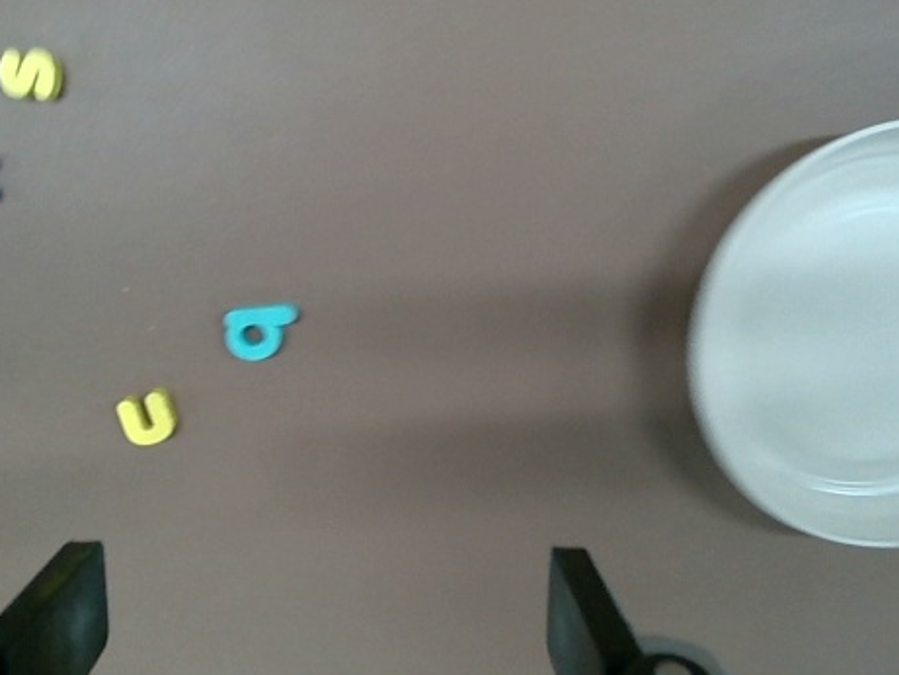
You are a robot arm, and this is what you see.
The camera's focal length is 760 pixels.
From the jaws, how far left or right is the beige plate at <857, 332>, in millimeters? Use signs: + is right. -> +237
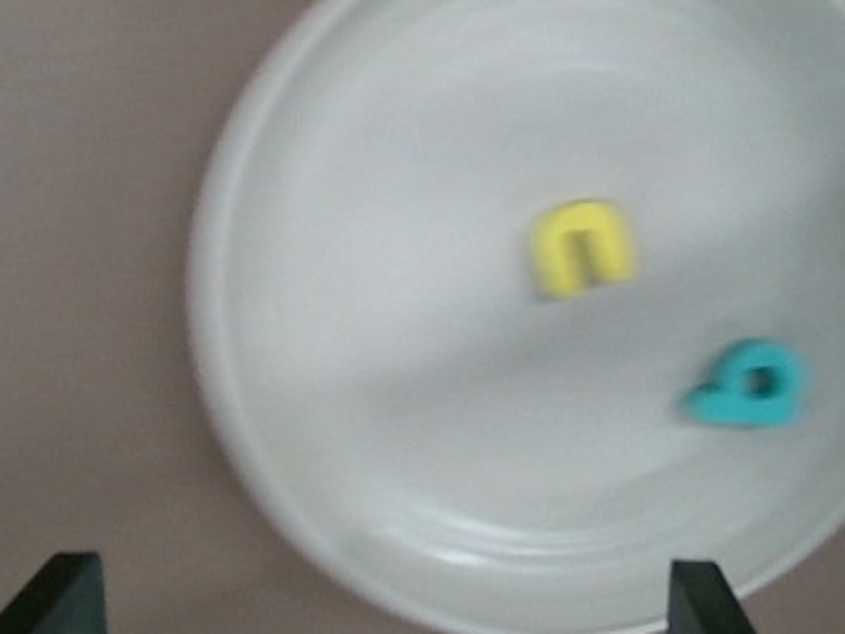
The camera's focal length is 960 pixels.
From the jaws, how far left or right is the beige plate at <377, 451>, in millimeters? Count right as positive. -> -10
